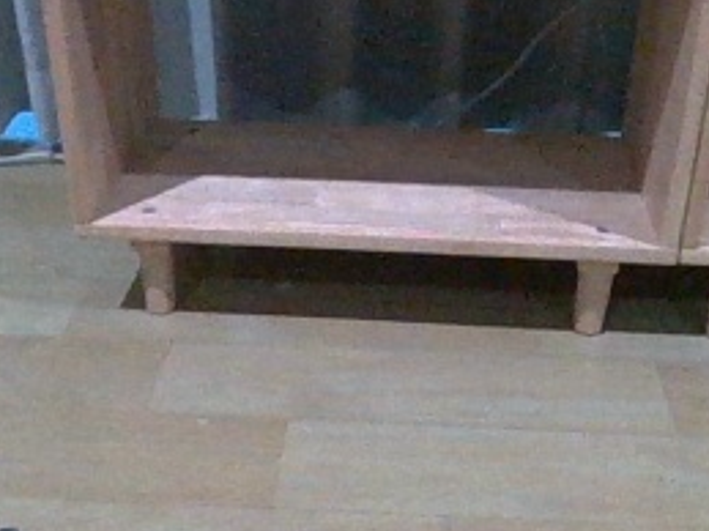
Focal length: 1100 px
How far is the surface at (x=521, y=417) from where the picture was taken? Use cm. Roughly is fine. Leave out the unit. 100
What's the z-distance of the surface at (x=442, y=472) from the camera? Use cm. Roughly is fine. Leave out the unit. 94
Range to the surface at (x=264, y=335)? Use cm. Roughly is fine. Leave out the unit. 111
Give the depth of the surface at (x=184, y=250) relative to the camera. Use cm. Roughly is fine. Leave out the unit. 126
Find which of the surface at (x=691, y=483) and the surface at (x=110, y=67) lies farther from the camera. surface at (x=110, y=67)
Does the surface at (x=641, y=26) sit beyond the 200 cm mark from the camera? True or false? False
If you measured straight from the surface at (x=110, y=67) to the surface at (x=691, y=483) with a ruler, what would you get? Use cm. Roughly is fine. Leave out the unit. 67
